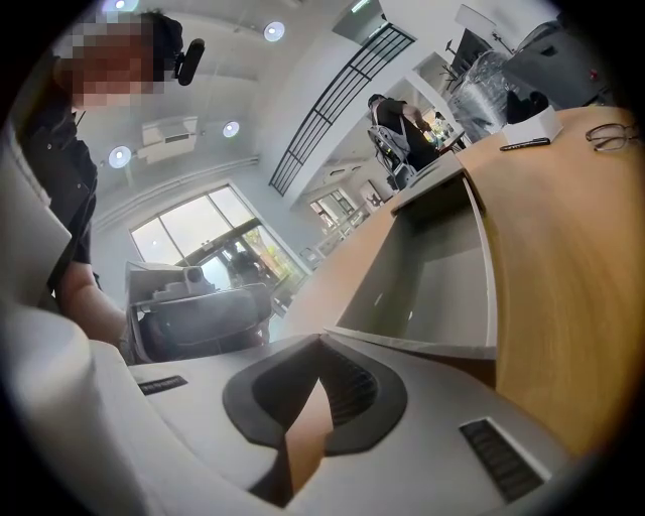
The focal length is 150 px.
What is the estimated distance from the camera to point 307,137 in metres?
4.18

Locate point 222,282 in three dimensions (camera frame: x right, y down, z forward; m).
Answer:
(-2.886, 0.797, 3.870)

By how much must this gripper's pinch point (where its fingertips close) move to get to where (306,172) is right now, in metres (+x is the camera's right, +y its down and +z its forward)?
(-0.538, -2.924, 4.792)

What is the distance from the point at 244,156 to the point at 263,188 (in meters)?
1.66

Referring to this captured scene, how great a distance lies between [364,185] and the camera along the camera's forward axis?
785.4 centimetres

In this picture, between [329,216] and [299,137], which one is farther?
[329,216]

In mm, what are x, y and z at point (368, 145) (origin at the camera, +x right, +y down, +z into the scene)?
(2024, -4840, 5701)

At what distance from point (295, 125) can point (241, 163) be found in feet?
8.56

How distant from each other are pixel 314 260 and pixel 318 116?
4.75 metres

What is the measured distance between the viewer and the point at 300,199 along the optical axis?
6542 millimetres

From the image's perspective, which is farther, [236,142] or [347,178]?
[347,178]

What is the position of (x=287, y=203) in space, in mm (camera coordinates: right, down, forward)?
(-1455, -2177, 6074)

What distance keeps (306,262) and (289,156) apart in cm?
393.6

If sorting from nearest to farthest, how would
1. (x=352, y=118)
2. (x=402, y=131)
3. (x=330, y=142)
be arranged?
(x=402, y=131), (x=352, y=118), (x=330, y=142)

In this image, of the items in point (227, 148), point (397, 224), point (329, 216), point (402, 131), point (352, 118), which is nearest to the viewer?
point (397, 224)

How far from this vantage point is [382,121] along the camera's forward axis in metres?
1.08

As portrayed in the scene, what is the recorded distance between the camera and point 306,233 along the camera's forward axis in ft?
19.77

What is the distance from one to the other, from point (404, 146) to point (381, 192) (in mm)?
7409

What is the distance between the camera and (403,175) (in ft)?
4.15

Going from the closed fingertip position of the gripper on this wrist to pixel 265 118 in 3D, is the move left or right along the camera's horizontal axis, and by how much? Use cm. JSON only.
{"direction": "left", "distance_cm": 209.7}

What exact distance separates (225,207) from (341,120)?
468.6 cm

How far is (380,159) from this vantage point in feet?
4.45

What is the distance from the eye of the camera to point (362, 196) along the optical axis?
8.27m

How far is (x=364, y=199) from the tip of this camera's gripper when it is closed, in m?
9.20

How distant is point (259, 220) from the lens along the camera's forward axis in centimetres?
525.7
